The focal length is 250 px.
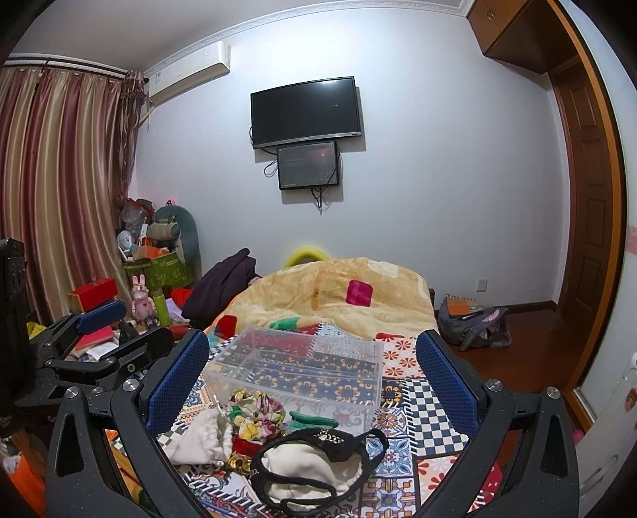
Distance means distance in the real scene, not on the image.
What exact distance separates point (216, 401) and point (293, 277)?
0.599 metres

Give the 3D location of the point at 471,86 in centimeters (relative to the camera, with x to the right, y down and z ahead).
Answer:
(112.1, -124.4, 110.3)

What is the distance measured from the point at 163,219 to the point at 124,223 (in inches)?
17.54

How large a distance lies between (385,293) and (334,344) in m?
0.434

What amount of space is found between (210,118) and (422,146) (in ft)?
5.133

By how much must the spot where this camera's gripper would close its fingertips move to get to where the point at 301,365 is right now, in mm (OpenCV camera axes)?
(-19, 160, 322)

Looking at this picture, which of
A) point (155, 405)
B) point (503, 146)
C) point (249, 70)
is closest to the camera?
point (155, 405)

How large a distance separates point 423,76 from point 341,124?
73.0cm

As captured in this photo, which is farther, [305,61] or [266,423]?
[305,61]

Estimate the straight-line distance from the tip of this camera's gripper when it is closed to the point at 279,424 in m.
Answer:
0.211

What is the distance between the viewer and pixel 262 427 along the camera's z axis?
25.4cm

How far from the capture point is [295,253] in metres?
1.706

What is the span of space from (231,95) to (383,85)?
111.2 centimetres

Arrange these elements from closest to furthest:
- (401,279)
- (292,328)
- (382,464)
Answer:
(382,464)
(292,328)
(401,279)

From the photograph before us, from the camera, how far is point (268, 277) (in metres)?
0.984

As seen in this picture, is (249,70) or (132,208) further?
(132,208)

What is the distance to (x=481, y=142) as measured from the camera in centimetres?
121.4

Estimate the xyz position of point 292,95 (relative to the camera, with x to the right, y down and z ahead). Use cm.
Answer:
(-12.5, -110.7, 133.4)

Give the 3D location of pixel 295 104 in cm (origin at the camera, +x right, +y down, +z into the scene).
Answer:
(-10.3, -103.1, 134.9)

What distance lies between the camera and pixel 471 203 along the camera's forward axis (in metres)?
1.350

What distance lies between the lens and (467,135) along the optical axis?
1229 mm

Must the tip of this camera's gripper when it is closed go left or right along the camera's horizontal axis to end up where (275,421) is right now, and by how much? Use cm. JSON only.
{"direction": "left", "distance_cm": 4.5}

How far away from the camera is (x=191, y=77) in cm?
138.8

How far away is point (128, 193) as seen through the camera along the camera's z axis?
1784mm

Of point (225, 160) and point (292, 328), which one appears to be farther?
point (225, 160)

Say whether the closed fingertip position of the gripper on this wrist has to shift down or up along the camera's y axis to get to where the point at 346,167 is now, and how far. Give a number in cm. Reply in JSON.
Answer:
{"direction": "up", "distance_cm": 65.7}

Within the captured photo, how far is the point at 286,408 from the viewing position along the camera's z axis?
0.950 ft
